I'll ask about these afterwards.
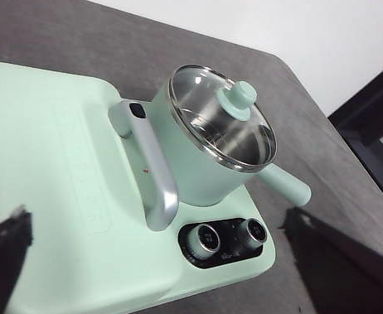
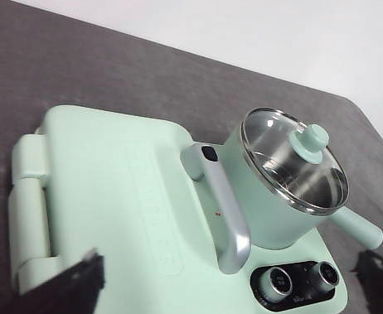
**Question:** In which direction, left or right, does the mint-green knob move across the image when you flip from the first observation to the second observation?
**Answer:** right

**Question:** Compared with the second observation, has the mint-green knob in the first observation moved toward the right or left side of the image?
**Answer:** left

